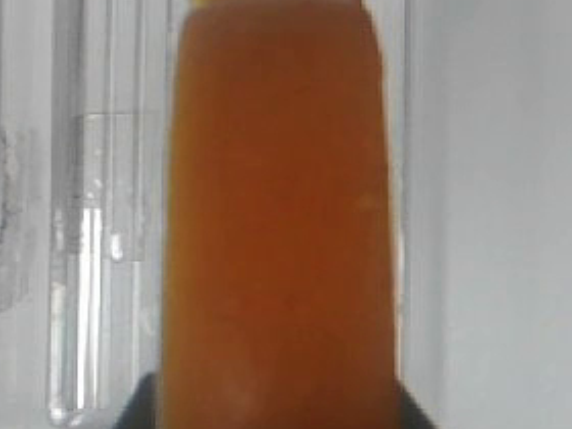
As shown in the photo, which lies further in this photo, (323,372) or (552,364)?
(552,364)

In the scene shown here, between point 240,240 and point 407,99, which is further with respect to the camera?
point 407,99

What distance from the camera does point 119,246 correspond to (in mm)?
367

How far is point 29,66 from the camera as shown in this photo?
1.196 feet

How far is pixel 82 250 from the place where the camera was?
36.7 centimetres

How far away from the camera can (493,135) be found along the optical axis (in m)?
0.361

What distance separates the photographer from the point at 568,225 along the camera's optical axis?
36.2cm

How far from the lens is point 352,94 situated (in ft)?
0.267

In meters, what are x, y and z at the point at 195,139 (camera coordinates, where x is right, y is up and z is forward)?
(-0.007, 0.006, 0.079)

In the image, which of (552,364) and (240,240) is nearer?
(240,240)

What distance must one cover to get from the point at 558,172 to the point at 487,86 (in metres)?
0.039

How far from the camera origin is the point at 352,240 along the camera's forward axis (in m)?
0.078

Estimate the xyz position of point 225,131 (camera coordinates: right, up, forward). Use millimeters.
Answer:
(-5, 6, 79)

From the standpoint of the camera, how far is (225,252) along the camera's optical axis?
7.7 cm

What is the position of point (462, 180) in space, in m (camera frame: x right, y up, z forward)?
(0.062, 0.012, 0.362)

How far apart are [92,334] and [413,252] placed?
119 millimetres

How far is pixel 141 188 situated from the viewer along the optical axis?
366mm

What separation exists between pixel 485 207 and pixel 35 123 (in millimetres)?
163

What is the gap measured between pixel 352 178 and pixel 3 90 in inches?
12.17

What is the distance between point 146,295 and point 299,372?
29.7 cm
